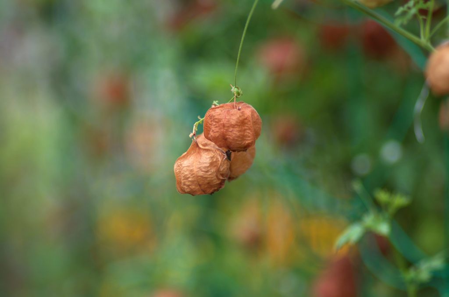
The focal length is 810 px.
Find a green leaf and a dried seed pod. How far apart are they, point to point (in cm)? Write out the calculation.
Green leaf: pixel (425, 269), depth ≈ 38.9 cm
Dried seed pod: pixel (201, 168), depth ≈ 32.1 cm
Gap in the image plane ≈ 11.6 cm
Depth gap = 38.9 − 32.1 = 6.8 cm
Total distance = √(gap in the image plane² + depth gap²) = √(11.6² + 6.8²) = 13.4 cm
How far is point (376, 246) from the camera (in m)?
0.569
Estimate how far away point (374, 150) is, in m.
0.574
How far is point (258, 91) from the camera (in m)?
0.579
